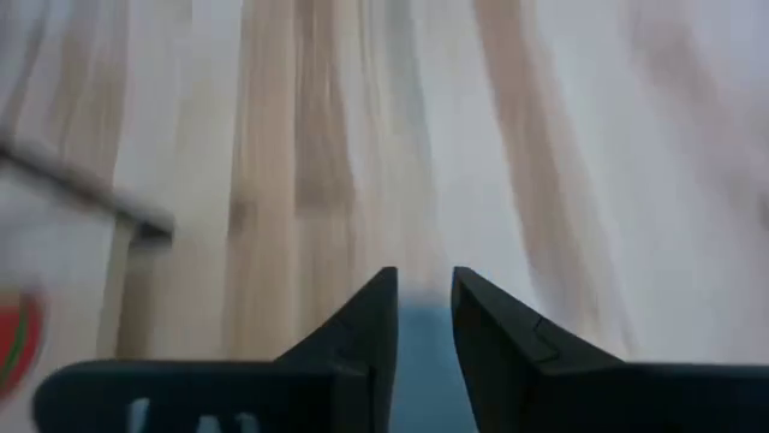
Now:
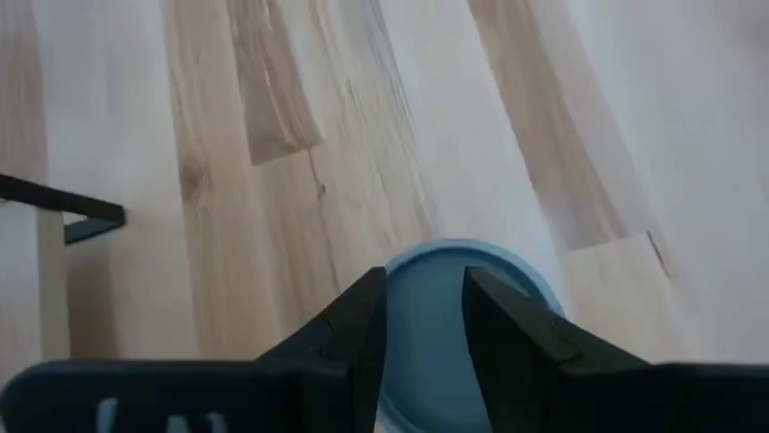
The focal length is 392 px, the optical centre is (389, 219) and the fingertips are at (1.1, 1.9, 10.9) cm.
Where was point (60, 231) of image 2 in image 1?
[126, 247]
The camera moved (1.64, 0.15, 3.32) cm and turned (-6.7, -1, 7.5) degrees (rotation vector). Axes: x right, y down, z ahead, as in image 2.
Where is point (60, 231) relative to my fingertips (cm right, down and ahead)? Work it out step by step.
Match in image 1: (126, 247)
Lens distortion: small
With the camera's turn undone = (126, 247) rotated by (6.7, 1, -7.5) degrees = (140, 234)
Disparity in x = 140 - 60 = 80 px
Pixels from centre = 140 - 389 = -249 px
Depth = (focal length × move right - pixels from centre × move ahead) / disparity = (392 × 1.64 - (-249) × 3.32) / 80 = (642.88 - (-826.68)) / 80 = 1469.56 / 80 = 18.4 cm
Right of the camera ≈ -15.7 cm
Down from the camera ≈ 0.6 cm
From the fingertips = (right, down, depth) - fingertips = (-15.7, 0.6, 18.4) - (1.1, 1.9, 10.9) = (-16.8, -1.3, 7.5) cm
Would closing now pinch that exact spot? no
